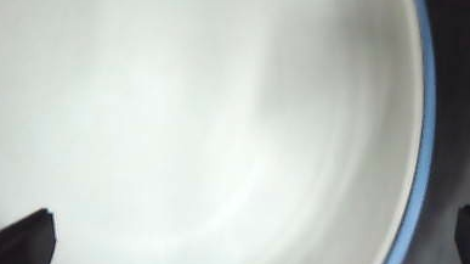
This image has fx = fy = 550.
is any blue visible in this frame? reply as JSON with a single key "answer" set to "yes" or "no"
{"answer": "yes"}
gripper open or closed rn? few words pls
open, jaws wide apart
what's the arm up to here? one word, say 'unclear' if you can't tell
unclear
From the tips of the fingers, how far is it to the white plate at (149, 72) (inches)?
Approx. 3.4 inches
